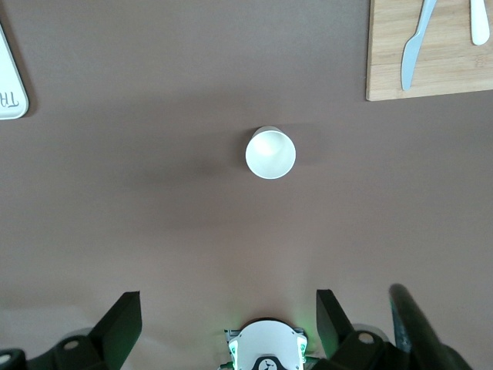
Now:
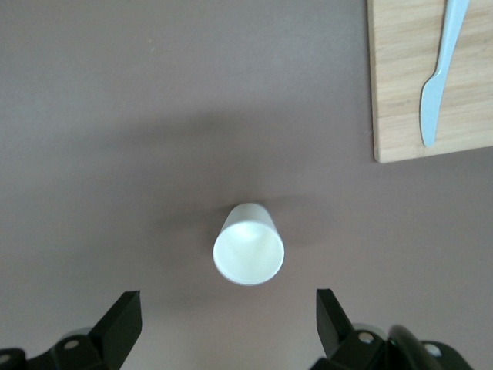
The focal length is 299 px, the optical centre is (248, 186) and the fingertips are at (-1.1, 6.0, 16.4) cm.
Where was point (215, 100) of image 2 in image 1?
[252, 43]
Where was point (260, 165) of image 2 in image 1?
[281, 97]
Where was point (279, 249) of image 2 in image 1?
[292, 152]
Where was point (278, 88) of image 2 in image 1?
[300, 37]
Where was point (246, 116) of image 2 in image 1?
[274, 58]
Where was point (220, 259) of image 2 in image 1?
[250, 158]
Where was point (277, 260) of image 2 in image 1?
[290, 161]
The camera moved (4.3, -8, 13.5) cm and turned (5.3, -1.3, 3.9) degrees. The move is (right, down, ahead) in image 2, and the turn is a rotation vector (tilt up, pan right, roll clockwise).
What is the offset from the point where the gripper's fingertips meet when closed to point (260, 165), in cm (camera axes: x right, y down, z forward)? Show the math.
Match in image 1: (281, 97)
Lens distortion: small
With the camera's turn undone = (281, 97) rotated by (-5.3, 1.3, -3.9) degrees = (282, 124)
Parallax in y = 124 − 165 = -41 px
Pixels from centre = 124 − 186 = -62 px
Depth = (focal length × move down − pixels from centre × move ahead) ÷ parallax = (299 × (-8) − (-62) × 13.5) ÷ (-41) = (-2392 − (-837)) ÷ (-41) = -1555 ÷ (-41) = 37.9 cm
Right of the camera = (x − centre x) × depth ÷ focal length = (260 − 248) × 37.9 ÷ 299 = 1.5 cm
Down from the camera = (y − centre y) × depth ÷ focal length = (165 − 186) × 37.9 ÷ 299 = -2.7 cm
Offset = (right, down, depth) − fingertips = (1.5, -2.7, 37.9) − (-1.1, 6.0, 16.4) = (2.6, -8.7, 21.5) cm
Would the fingertips close on that exact spot? no
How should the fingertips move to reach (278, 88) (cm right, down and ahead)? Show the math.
Match in image 1: (300, 37)
Lens distortion: small
With the camera's turn undone = (300, 37) rotated by (-5.3, 1.3, -3.9) degrees = (296, 66)
Parallax in y = 66 − 88 = -22 px
Pixels from centre = 66 − 186 = -120 px
Depth = (focal length × move down − pixels from centre × move ahead) ÷ parallax = (299 × (-8) − (-120) × 13.5) ÷ (-22) = (-2392 − (-1620)) ÷ (-22) = -772 ÷ (-22) = 35.1 cm
Right of the camera = (x − centre x) × depth ÷ focal length = (278 − 248) × 35.1 ÷ 299 = 3.5 cm
Down from the camera = (y − centre y) × depth ÷ focal length = (88 − 186) × 35.1 ÷ 299 = -11.5 cm
Offset = (right, down, depth) − fingertips = (3.5, -11.5, 35.1) − (-1.1, 6.0, 16.4) = (4.6, -17.5, 18.7) cm
Would the fingertips close on that exact spot? no
